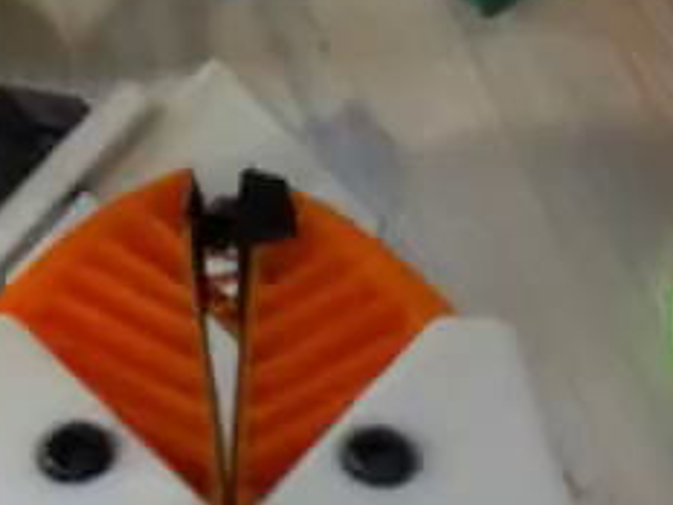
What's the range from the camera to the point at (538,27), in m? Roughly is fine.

0.40 metres

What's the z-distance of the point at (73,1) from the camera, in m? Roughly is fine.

0.42 metres

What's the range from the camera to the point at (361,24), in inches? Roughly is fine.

16 inches

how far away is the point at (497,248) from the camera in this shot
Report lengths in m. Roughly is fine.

0.40 metres

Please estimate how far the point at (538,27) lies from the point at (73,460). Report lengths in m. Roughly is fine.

0.31 metres

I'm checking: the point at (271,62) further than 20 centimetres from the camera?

yep

